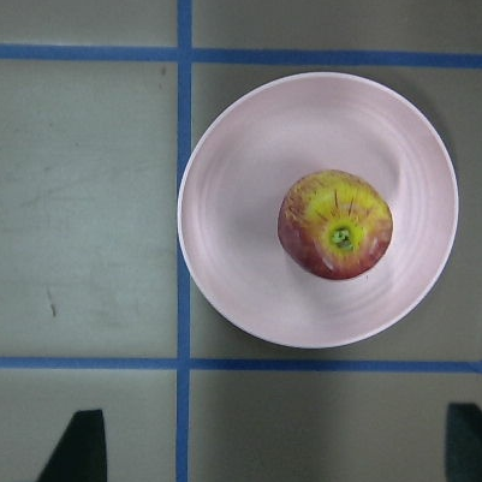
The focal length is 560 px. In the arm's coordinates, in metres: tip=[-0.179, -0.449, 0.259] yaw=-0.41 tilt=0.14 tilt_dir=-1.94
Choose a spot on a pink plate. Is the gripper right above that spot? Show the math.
Pink plate: pixel (303, 124)
Where the gripper would land: (242, 212)
Offset right in the picture: about 0.043 m
Offset up in the picture: about 0.064 m
Picture right, in the arm's axes = (cos(yaw), sin(yaw)) = (cos(-0.41), sin(-0.41)) = (0.917, -0.399)
Picture up, in the arm's axes = (-sin(yaw), cos(yaw)) = (0.399, 0.917)
Move = offset right * picture right + offset up * picture up = 0.043 * (0.917, -0.399) + 0.064 * (0.399, 0.917) = (0.065, 0.042) m
New position = tip + move = (-0.179, -0.449) + (0.065, 0.042) = (-0.114, -0.407) m
Distance to move = sqrt(0.065^2 + 0.042^2) = 0.077 m
Lined up (within 0.02 m)? 0.077 >= 0.02, so no
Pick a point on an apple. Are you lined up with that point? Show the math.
Apple: pixel (335, 220)
Where the gripper would land: (242, 212)
Offset right in the picture: about 0.055 m
Offset up in the picture: about 0.011 m
Picture right, in the arm's axes = (cos(yaw), sin(yaw)) = (cos(-0.41), sin(-0.41)) = (0.917, -0.399)
Picture up, in the arm's axes = (-sin(yaw), cos(yaw)) = (0.399, 0.917)
Move = offset right * picture right + offset up * picture up = 0.055 * (0.917, -0.399) + 0.011 * (0.399, 0.917) = (0.055, -0.012) m
New position = tip + move = (-0.179, -0.449) + (0.055, -0.012) = (-0.124, -0.461) m
Distance to move = sqrt(0.055^2 + (-0.012)^2) = 0.056 m
Lined up (within 0.02 m)? 0.056 >= 0.02, so no
